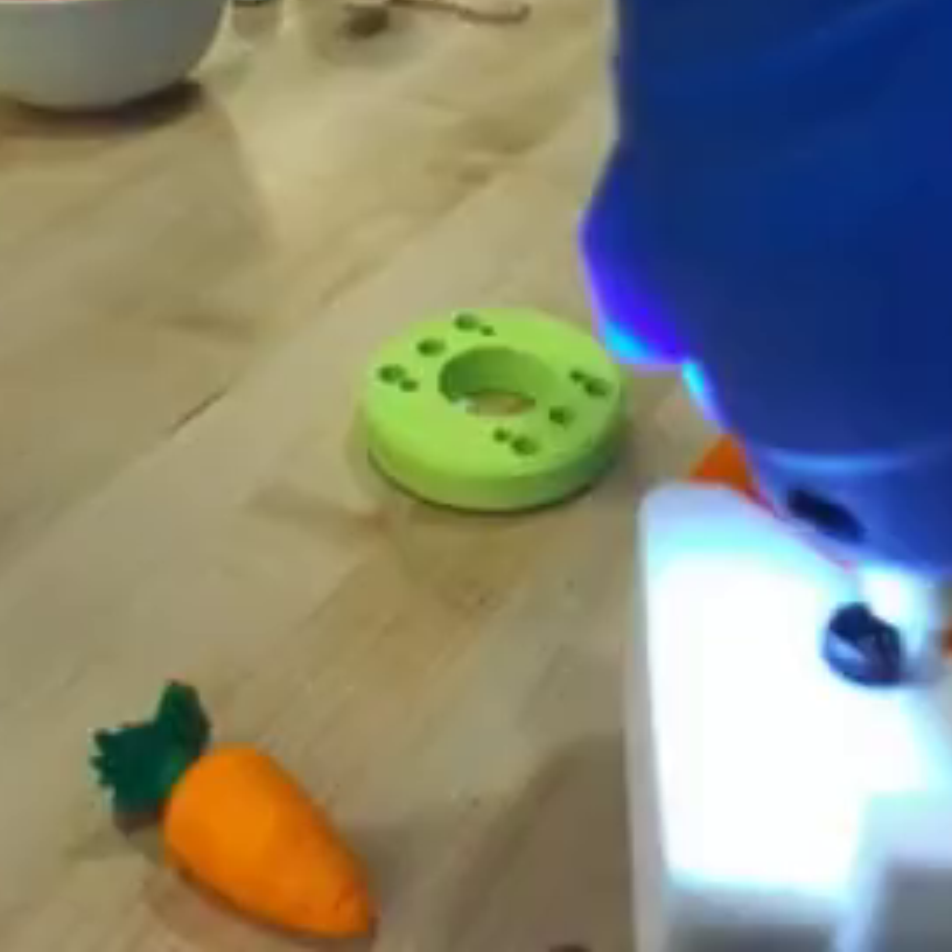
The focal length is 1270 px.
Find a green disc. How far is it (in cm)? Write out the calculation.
Location: (495, 386)
Edges: (362, 409), (621, 409)
Size in the image = 621 − 362 = 259 px
Actual size ≈ 8.4 cm
Depth = focal length × actual size / size in the image = 1270 × 8.4 / 259 = 41.2 cm
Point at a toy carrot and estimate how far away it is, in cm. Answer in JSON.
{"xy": [253, 841], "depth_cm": 28.2}
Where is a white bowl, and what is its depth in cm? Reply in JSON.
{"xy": [75, 54], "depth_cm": 56.1}
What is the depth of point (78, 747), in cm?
32.8
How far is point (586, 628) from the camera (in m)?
0.367
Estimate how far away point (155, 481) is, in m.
0.409
